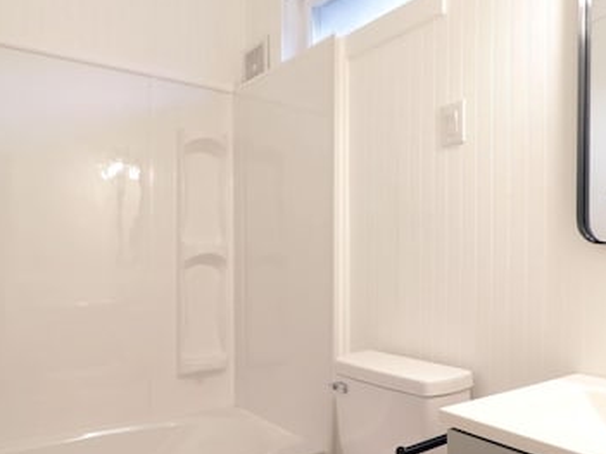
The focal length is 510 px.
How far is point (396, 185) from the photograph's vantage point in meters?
1.72

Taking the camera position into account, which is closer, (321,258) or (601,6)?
(601,6)

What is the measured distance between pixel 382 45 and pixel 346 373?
1.11 meters

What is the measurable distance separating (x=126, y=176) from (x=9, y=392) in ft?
3.27

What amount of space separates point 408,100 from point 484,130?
321 millimetres

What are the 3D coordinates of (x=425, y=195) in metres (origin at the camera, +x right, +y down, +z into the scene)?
(0.38, -0.09, 1.62)

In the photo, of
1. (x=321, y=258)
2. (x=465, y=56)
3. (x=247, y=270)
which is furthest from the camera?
(x=247, y=270)

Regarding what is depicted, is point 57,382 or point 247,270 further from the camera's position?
point 247,270

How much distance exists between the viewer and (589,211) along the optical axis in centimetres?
121

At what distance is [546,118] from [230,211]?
61.4 inches

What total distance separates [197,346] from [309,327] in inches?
27.2

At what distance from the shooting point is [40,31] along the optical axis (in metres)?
2.12

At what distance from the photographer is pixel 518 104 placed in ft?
4.53

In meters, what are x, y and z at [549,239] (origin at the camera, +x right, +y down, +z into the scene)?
(0.62, 0.04, 1.30)

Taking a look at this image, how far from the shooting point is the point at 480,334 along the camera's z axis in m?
1.43

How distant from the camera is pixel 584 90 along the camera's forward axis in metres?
1.23

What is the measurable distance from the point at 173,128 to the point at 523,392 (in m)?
1.88

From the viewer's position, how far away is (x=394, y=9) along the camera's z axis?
1777 millimetres

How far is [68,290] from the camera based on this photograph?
2.07 m

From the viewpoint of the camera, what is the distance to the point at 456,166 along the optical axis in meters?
1.53

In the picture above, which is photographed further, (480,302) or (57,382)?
(57,382)

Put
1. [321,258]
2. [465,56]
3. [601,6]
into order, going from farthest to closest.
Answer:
[321,258] > [465,56] > [601,6]

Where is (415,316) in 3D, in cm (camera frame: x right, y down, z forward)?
(36, 29, 163)
